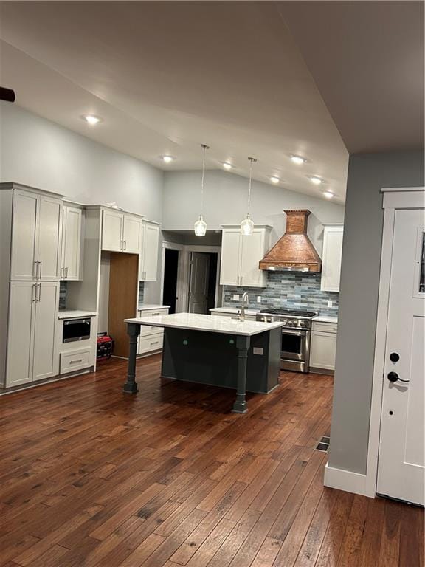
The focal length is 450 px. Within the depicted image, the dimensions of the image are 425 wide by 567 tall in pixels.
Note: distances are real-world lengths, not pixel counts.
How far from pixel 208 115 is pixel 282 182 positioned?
11.7ft

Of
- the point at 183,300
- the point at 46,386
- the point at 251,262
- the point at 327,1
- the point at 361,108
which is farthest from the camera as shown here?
the point at 183,300

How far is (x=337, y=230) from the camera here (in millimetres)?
7199

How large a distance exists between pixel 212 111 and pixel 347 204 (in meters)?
1.34

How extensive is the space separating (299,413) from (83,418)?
7.70ft

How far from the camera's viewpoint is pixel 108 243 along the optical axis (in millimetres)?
6902

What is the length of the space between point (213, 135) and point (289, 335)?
3598 mm

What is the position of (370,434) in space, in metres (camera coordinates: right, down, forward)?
(1.12, 1.07, 3.20)

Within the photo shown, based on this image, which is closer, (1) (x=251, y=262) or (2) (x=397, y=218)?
(2) (x=397, y=218)

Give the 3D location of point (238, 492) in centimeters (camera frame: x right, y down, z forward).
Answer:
(19, 148, 320)

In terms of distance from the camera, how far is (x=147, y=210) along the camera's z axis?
8508 mm

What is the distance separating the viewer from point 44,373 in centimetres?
564

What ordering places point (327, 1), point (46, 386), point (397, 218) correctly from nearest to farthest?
point (327, 1), point (397, 218), point (46, 386)

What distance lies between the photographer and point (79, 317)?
243 inches

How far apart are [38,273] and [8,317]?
2.09ft

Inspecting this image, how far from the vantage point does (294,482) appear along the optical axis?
340cm

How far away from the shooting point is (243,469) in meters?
3.57

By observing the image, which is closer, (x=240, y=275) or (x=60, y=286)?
(x=60, y=286)

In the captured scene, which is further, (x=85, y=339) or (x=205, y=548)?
(x=85, y=339)

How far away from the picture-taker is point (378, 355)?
125 inches

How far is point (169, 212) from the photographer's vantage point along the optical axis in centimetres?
889

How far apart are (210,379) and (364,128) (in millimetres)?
4168

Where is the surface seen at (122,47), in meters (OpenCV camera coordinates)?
(-0.55, -1.45, 2.77)
